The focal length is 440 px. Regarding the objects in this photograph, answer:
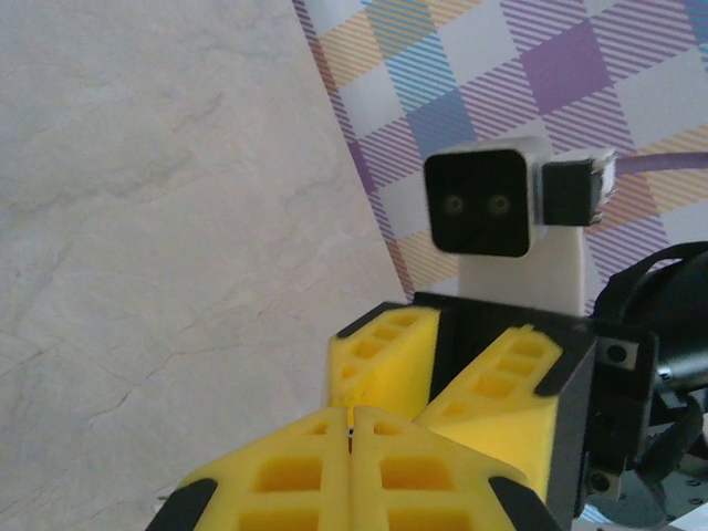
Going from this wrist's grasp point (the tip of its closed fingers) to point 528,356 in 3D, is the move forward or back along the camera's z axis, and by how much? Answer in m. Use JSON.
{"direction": "forward", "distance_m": 0.033}

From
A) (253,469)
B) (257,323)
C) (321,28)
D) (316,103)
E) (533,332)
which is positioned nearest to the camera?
(253,469)

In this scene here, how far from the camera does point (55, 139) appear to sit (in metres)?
0.273

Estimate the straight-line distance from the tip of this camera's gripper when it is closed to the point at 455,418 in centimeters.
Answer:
2.6

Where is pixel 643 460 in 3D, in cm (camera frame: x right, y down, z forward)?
(15.0, 9.8, 21.7)

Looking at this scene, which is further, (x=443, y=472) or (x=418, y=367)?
(x=418, y=367)

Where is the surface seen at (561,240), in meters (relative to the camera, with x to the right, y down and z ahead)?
(0.078, -0.010, 0.158)

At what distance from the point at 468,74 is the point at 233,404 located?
54.3cm

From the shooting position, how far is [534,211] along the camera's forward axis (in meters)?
0.154

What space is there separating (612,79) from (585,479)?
560mm

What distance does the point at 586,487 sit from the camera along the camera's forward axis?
15.5cm

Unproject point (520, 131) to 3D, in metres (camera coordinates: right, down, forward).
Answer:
(0.242, -0.190, 0.604)

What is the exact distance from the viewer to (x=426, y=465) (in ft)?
0.232

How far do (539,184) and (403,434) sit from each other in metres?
0.112

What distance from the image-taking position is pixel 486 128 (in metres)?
0.623

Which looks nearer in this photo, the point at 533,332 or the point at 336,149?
the point at 533,332

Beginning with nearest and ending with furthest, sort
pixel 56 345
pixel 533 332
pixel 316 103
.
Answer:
pixel 533 332 < pixel 56 345 < pixel 316 103

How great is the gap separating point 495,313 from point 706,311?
98 millimetres

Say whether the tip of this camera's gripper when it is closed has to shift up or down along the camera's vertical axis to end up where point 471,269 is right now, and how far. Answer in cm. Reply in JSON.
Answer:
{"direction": "up", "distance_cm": 3.4}

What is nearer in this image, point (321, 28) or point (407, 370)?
point (407, 370)

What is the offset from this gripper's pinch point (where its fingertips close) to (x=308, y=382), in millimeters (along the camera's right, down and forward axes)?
(-38, 74, 317)

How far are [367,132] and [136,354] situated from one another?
1.753 feet

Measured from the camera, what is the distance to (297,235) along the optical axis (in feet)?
1.531

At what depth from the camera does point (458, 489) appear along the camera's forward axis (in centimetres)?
6.2

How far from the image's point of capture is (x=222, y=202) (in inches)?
15.14

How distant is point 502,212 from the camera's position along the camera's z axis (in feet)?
0.522

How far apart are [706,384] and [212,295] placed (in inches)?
12.15
